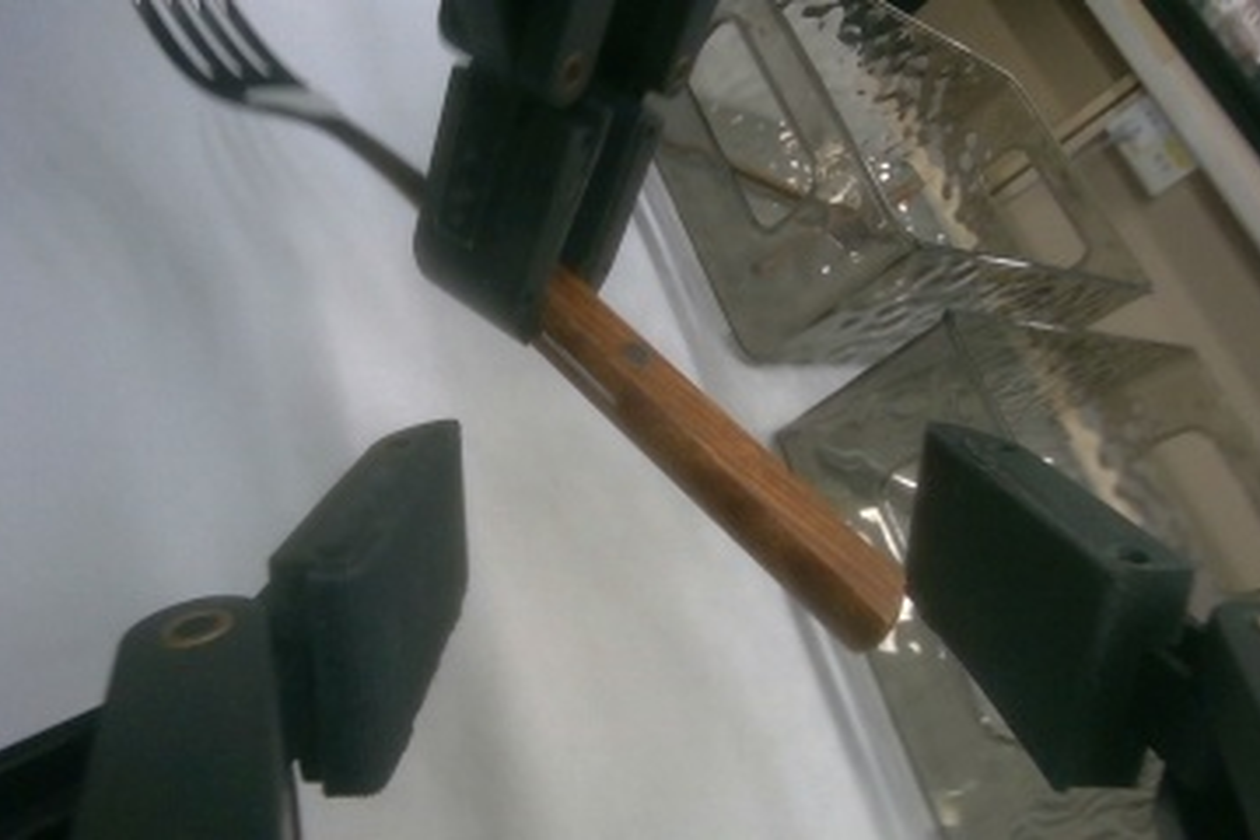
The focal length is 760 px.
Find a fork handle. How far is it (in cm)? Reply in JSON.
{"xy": [736, 481], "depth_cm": 12.5}
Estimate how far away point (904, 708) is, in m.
0.233
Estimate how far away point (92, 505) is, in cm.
14.2
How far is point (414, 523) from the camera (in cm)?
7.6
